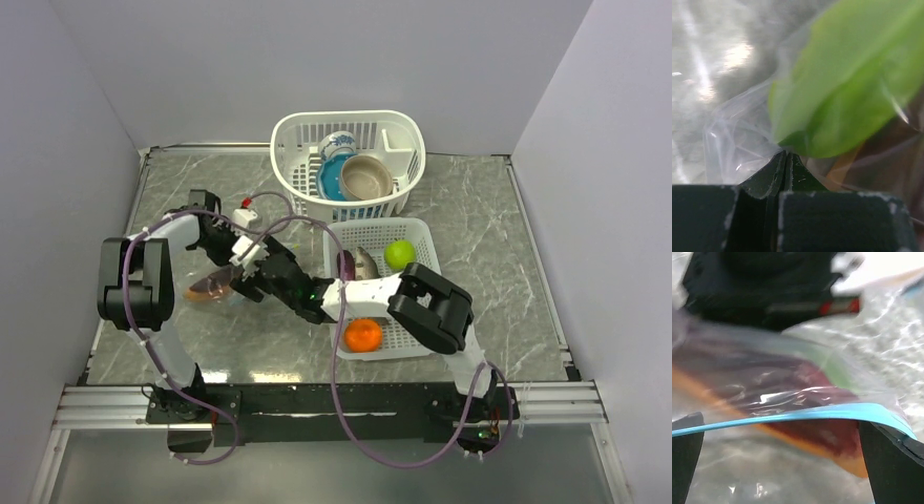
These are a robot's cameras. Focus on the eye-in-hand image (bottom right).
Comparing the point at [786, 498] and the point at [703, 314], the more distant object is the point at [786, 498].
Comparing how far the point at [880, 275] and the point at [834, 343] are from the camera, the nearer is the point at [880, 275].
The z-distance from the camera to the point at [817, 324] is 289 mm.
